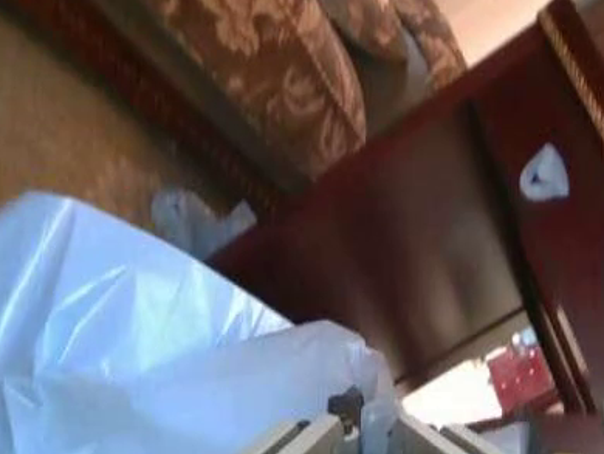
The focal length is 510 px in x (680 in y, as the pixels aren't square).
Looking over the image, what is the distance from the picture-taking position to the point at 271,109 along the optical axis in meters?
1.047

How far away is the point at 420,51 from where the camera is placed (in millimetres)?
1404

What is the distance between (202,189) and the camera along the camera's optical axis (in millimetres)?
1283

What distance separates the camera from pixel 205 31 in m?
0.876

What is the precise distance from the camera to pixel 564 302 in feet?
1.982

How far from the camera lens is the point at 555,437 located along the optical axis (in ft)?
1.833

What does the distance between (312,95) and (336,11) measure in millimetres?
233

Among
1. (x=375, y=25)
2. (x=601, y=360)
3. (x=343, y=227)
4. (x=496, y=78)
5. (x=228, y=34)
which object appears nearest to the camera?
(x=601, y=360)

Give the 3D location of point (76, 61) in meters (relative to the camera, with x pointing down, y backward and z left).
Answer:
(-0.249, -1.047, 0.450)

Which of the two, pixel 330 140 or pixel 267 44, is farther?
pixel 330 140

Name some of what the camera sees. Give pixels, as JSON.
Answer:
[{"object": "bag", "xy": [112, 375]}]

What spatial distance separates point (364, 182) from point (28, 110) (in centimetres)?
58.9

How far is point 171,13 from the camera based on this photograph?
831 mm

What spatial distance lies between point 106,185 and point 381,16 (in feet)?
2.437

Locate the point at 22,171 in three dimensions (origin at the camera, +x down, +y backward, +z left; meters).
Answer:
(-0.067, -0.837, 0.446)

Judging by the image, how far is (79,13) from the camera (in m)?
0.888

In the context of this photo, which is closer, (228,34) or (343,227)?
(343,227)

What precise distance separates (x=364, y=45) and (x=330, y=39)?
22.1cm
